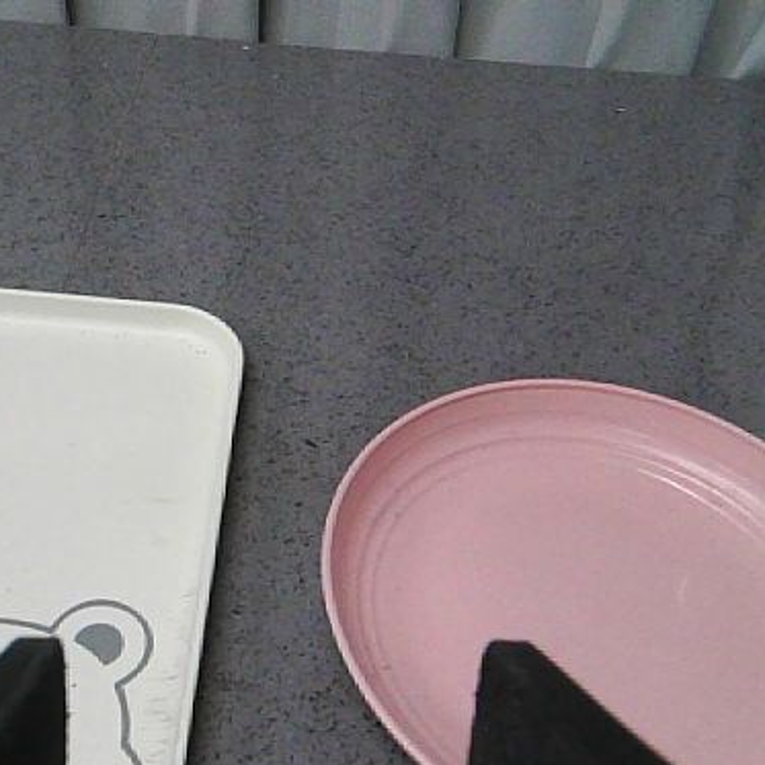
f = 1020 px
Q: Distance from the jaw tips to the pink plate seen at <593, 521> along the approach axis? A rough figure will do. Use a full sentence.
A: The gripper's remaining advance to be level with the pink plate seen at <593, 521> is 25 cm.
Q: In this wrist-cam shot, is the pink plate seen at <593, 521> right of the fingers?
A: yes
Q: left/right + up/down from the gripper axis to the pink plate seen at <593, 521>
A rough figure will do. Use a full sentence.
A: Aligning the claw with the pink plate seen at <593, 521> in the gripper frame takes 12 cm right and 9 cm down.
